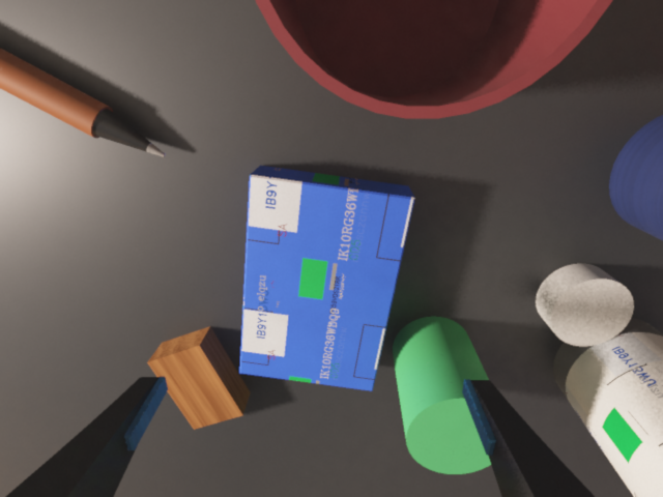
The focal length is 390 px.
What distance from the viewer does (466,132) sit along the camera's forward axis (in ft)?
0.61

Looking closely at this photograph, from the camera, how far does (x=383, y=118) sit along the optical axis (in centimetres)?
18.5

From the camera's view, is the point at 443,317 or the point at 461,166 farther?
the point at 443,317

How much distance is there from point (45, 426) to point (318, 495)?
198mm

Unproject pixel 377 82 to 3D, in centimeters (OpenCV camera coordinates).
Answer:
(2.1, -7.4, 17.6)

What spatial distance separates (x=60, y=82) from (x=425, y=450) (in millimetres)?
234

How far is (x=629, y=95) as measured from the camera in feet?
0.58

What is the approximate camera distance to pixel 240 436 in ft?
0.88

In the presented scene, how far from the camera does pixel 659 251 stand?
20.4 cm

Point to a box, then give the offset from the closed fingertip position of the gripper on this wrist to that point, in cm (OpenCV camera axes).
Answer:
(320, 274), offset (0.1, -3.4, 5.6)

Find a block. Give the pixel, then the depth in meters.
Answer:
(201, 378), 0.226 meters

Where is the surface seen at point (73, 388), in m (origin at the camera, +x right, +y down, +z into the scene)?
(-0.169, 0.092, 0.258)

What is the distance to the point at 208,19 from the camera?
0.17 m

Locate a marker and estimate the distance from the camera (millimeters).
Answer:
(67,104), 174 millimeters

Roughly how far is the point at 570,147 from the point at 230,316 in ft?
0.65

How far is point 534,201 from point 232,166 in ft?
0.50

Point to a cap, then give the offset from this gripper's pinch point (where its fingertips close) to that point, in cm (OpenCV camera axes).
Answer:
(584, 304), offset (13.3, -1.8, 6.1)

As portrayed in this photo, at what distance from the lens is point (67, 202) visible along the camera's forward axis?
0.21 metres

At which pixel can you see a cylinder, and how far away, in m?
(438, 396), 0.171 m

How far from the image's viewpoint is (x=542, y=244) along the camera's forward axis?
0.21m

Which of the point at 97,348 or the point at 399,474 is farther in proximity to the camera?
the point at 399,474
